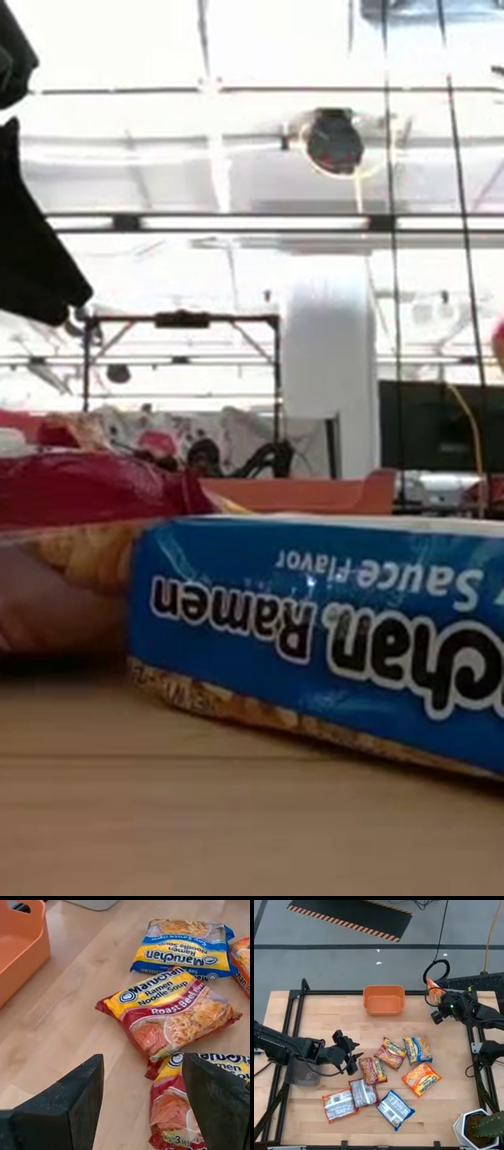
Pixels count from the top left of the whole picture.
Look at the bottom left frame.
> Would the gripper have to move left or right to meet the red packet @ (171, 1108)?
right
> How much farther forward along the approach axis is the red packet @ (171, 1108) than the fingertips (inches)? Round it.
2 inches
